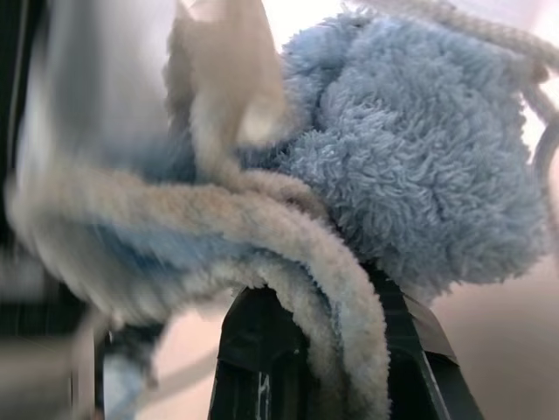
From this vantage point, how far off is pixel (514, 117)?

7.1 centimetres

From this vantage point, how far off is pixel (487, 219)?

6.7 centimetres

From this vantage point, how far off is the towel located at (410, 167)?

6.8 centimetres

